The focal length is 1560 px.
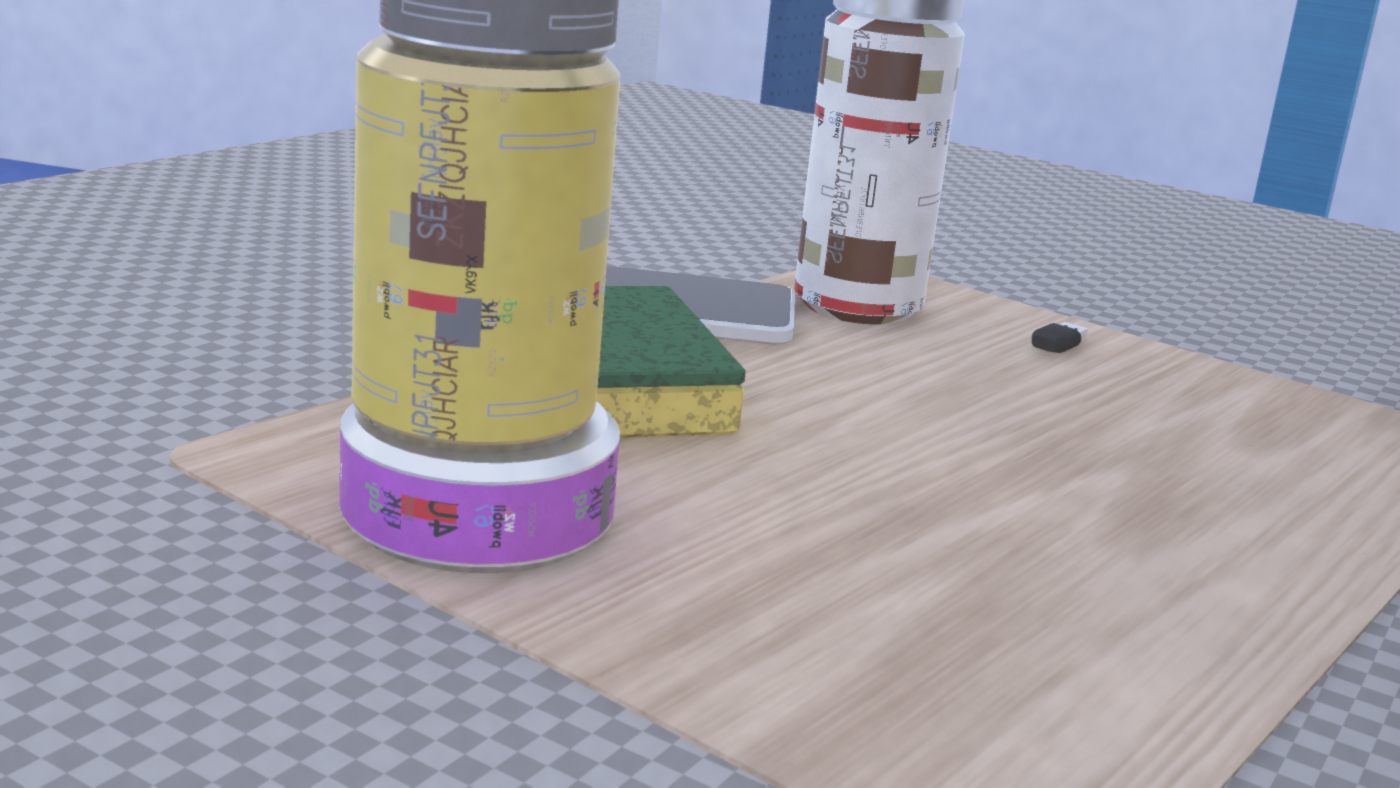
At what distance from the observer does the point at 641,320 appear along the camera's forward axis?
0.608 metres

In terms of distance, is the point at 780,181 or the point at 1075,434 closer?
the point at 1075,434

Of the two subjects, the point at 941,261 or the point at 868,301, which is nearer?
the point at 868,301

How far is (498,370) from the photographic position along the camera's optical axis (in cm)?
43.8

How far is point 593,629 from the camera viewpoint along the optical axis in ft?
1.416

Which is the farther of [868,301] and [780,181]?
[780,181]

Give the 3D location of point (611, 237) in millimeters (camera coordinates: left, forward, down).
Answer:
(47, 823, -82)

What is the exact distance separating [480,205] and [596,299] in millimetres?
52

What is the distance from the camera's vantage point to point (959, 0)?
0.675 metres

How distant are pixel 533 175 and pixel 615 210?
1.503ft

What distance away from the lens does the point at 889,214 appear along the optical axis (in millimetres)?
692

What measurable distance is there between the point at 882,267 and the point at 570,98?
0.305m

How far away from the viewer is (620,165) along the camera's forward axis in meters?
0.986

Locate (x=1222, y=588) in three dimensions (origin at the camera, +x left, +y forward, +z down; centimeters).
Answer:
(-16.4, 49.2, 6.1)

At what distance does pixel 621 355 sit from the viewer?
0.568 metres

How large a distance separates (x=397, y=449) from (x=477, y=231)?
0.230ft

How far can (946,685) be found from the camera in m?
0.421
